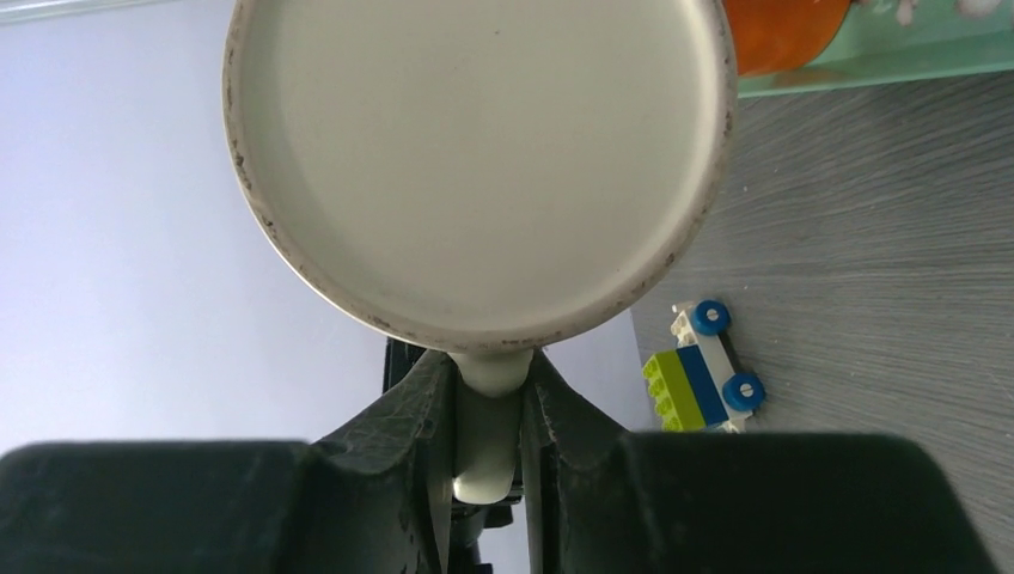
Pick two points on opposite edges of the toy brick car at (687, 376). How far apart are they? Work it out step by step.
True span ≈ 6.8 cm
Opposite edges: (650, 393), (729, 358)
Span in the image = √((729 − 650)² + (393 − 358)²) = 86 px
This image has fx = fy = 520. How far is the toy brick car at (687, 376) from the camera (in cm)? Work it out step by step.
Depth = focal length × true span / span in the image = 520 × 6.8 / 86 = 41.1 cm
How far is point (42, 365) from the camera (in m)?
0.664
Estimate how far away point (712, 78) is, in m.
0.095
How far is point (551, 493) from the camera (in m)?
0.082
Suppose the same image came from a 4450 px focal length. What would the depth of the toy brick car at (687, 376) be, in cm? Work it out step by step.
Depth = focal length × true span / span in the image = 4450 × 6.8 / 86 = 351.9 cm
